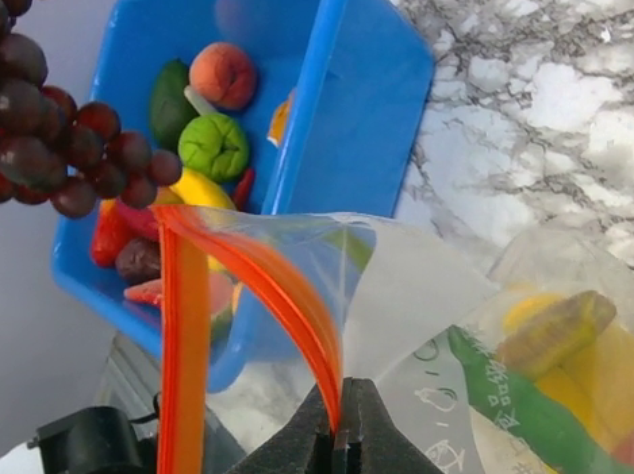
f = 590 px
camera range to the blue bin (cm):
33
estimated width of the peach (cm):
6
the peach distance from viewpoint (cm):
57
